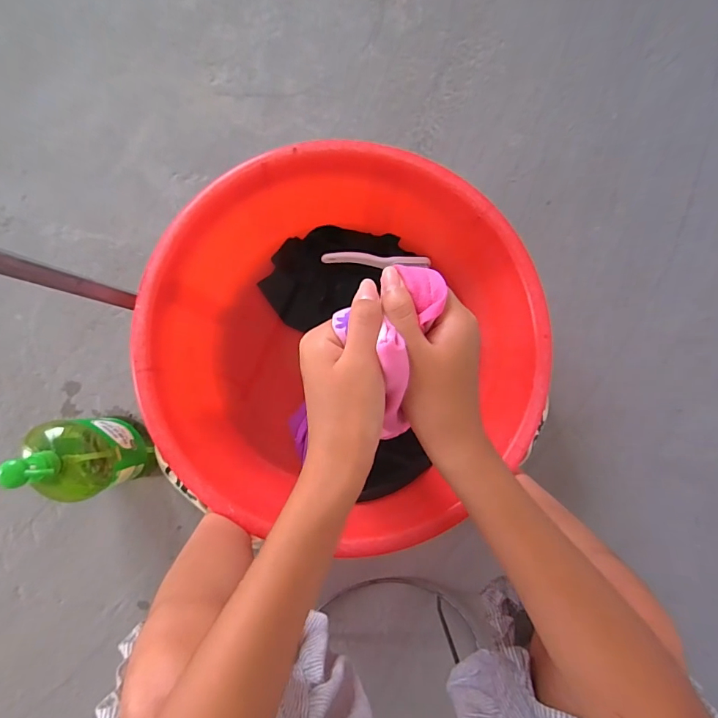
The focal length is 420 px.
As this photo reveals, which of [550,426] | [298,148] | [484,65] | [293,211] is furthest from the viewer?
[484,65]

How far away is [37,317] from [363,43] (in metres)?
0.81

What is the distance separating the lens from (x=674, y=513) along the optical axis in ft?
2.59

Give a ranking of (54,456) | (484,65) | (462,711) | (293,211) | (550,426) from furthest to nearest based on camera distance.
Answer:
(484,65) → (550,426) → (293,211) → (54,456) → (462,711)

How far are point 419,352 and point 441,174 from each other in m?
0.47

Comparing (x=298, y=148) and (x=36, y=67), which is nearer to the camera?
(x=298, y=148)

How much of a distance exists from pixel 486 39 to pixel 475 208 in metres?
0.52

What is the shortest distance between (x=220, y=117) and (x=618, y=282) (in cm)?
83.5

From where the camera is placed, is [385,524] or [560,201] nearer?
[385,524]

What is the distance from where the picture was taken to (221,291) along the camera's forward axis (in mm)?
701

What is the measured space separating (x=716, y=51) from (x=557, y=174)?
1.642 feet

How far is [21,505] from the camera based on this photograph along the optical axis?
27.62 inches

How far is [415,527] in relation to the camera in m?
0.57

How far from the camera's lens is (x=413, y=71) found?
2.738 ft

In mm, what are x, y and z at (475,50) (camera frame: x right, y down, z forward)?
(241, -640, 868)

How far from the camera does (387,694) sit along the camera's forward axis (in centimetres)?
73.0

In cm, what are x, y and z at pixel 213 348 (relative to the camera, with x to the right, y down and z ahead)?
(-25.2, -1.8, 72.3)

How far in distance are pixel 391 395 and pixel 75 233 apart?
30.40 inches

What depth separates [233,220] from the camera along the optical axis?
0.63m

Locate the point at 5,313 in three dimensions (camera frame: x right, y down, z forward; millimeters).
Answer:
(-618, -80, 731)

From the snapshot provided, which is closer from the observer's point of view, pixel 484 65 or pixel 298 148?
pixel 298 148

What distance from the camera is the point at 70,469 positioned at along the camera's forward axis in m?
0.55

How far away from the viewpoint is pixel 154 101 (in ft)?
2.59
